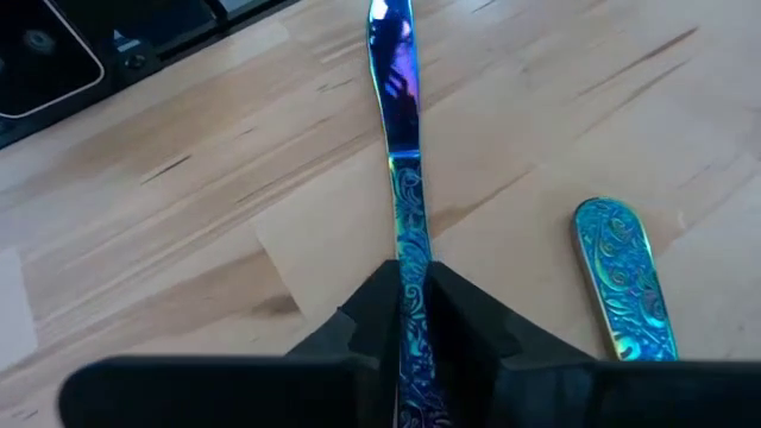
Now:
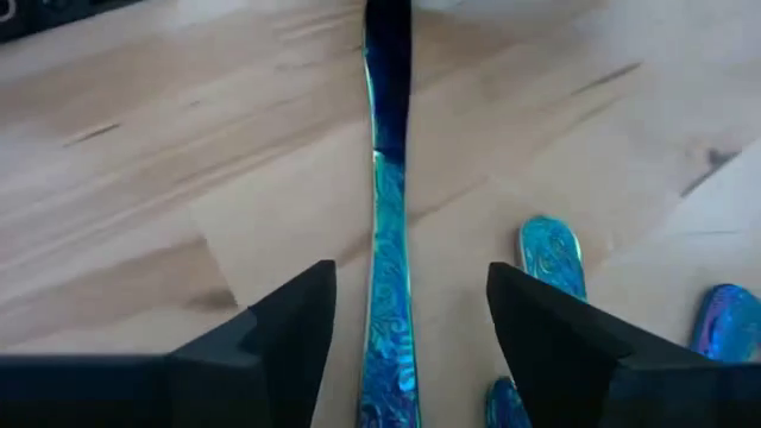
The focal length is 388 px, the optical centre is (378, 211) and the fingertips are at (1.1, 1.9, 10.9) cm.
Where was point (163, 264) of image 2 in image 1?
[231, 276]
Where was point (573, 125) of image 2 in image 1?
[624, 102]
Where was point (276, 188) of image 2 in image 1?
[325, 198]
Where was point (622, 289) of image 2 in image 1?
[697, 268]
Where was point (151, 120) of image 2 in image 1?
[214, 150]
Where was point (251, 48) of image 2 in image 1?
[294, 74]
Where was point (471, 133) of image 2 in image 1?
[511, 125]
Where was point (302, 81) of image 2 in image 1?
[341, 98]
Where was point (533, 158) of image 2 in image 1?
[581, 141]
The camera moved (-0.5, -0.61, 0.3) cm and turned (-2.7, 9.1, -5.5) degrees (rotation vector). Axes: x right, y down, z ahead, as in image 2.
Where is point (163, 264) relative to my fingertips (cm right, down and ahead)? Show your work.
In image 1: (231, 276)
Lens distortion: small
Corrected for the turn = (231, 276) rotated by (2.7, -9.1, 5.5) degrees = (151, 243)
Disparity in y = 243 − 264 = -21 px
Pixels from centre = 243 − 211 = 32 px
Depth = (focal length × move down − pixels from centre × move ahead) / disparity = (388 × (-0.61) − 32 × 0.3) / (-21) = (-236.68 − 9.6) / (-21) = -246.28 / (-21) = 11.7 cm
Right of the camera = (x − centre x) × depth / focal length = (163 − 378) × 11.7 / 388 = -6.5 cm
Down from the camera = (y − centre y) × depth / focal length = (264 − 211) × 11.7 / 388 = 1.6 cm
From the fingertips = (right, down, depth) − fingertips = (-6.5, 1.6, 11.7) − (1.1, 1.9, 10.9) = (-7.6, -0.3, 0.8) cm
Would the fingertips close on that exact spot? no
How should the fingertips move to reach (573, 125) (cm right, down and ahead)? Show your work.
In image 1: (624, 102)
Lens distortion: small
Corrected for the turn = (624, 102) rotated by (2.7, -9.1, 5.5) degrees = (556, 112)
Disparity in x = 556 − 573 = -17 px
Pixels from centre = 556 − 378 = 178 px
Depth = (focal length × move right − pixels from centre × move ahead) / disparity = (388 × (-0.5) − 178 × 0.3) / (-17) = (-194 − 53.4) / (-17) = -247.4 / (-17) = 14.6 cm
Right of the camera = (x − centre x) × depth / focal length = (573 − 378) × 14.6 / 388 = 7.3 cm
Down from the camera = (y − centre y) × depth / focal length = (125 − 211) × 14.6 / 388 = -3.2 cm
From the fingertips = (right, down, depth) − fingertips = (7.3, -3.2, 14.6) − (1.1, 1.9, 10.9) = (6.2, -5.1, 3.7) cm
Would the fingertips close on that exact spot? no
